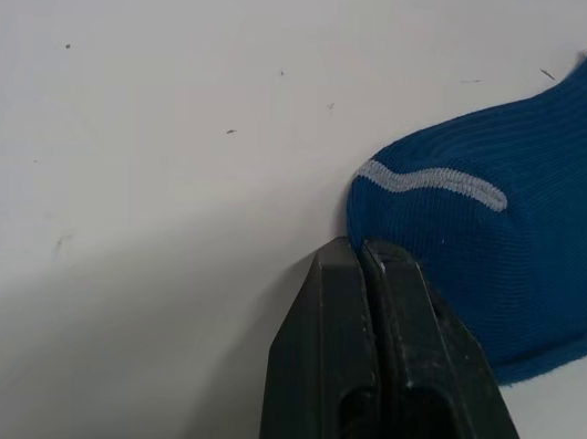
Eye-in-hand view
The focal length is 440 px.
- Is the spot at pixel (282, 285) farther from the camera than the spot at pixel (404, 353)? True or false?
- true
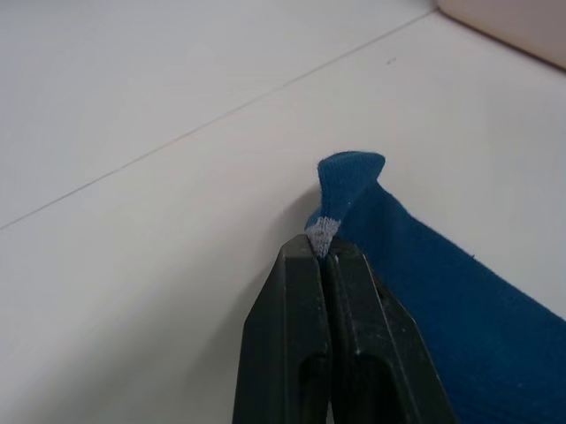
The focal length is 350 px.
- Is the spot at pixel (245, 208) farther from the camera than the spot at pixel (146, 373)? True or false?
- true
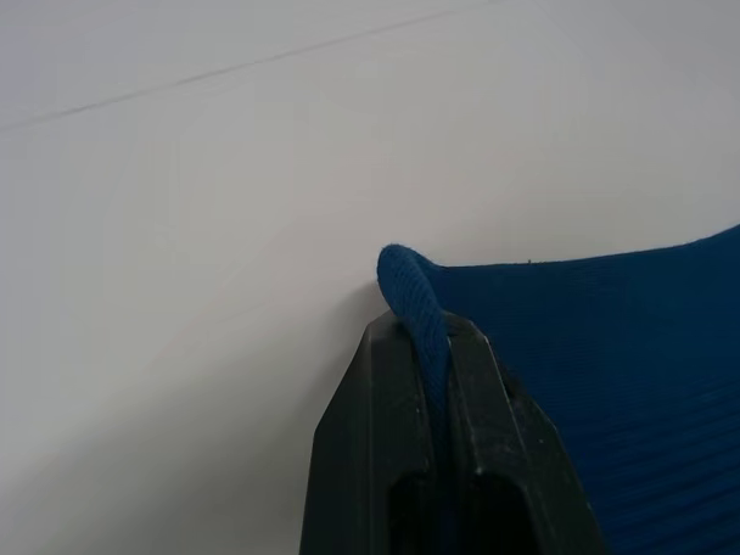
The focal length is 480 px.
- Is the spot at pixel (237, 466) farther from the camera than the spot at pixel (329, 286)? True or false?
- false
